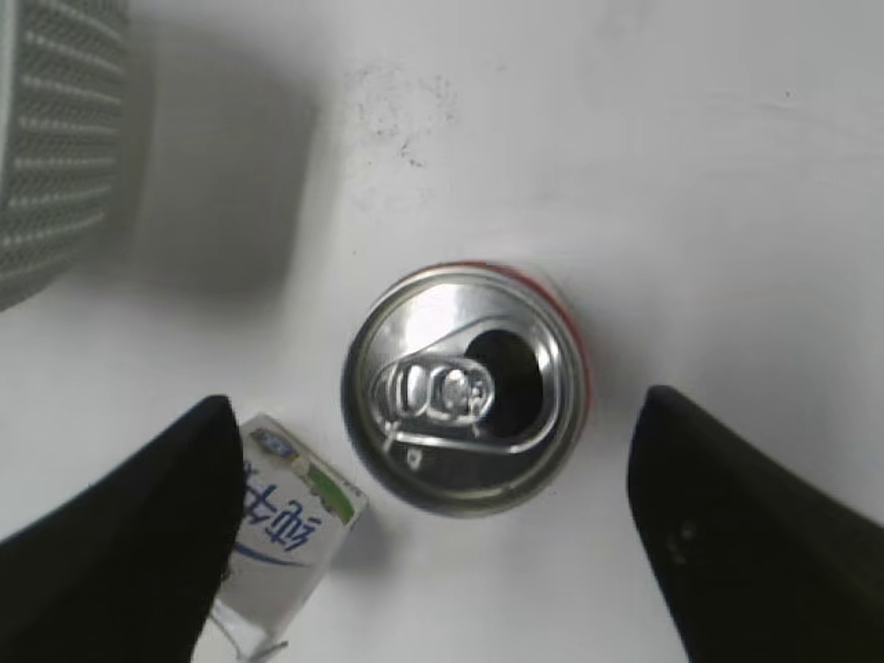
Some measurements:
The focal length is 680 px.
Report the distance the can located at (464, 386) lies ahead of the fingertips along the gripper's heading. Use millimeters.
22 millimeters.

